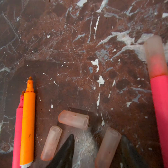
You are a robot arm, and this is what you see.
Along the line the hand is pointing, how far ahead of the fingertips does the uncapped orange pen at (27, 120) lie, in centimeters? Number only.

4.2

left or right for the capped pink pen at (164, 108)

right

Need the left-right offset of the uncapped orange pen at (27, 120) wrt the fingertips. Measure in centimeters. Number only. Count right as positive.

-10.0

